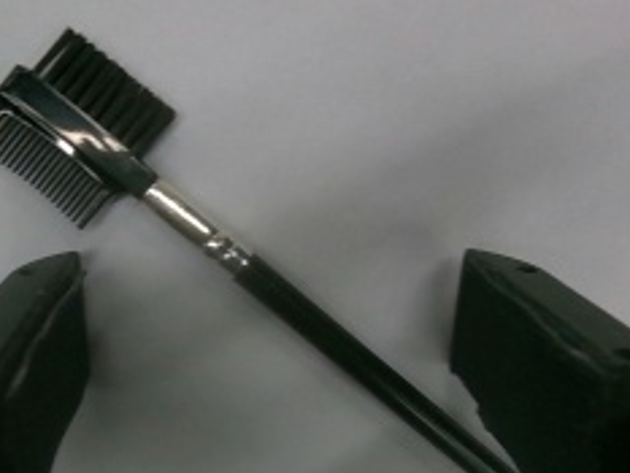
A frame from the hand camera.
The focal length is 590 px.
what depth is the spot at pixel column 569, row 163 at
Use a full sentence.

In camera coordinates, the spot at pixel column 569, row 163 has a depth of 116 millimetres.

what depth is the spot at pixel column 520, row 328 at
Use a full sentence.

In camera coordinates, the spot at pixel column 520, row 328 has a depth of 80 millimetres.

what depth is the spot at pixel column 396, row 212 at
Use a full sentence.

In camera coordinates, the spot at pixel column 396, row 212 has a depth of 110 millimetres.

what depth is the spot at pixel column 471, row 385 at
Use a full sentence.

In camera coordinates, the spot at pixel column 471, row 385 has a depth of 92 millimetres.

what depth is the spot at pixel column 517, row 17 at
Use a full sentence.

In camera coordinates, the spot at pixel column 517, row 17 has a depth of 112 millimetres.

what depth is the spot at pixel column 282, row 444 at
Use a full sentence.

In camera coordinates, the spot at pixel column 282, row 444 has a depth of 109 millimetres.

